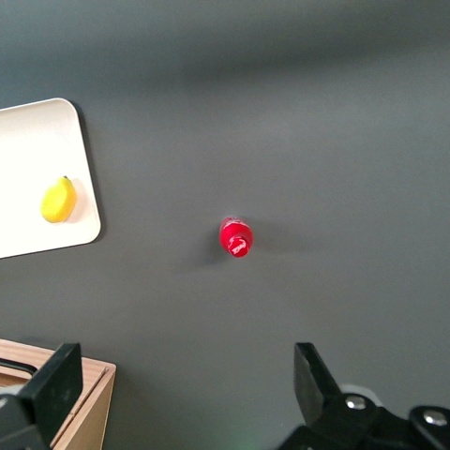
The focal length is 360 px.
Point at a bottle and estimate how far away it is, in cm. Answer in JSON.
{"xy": [234, 232], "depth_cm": 54.5}
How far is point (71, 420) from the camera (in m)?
0.534
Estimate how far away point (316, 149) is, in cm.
65.6
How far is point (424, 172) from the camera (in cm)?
65.6
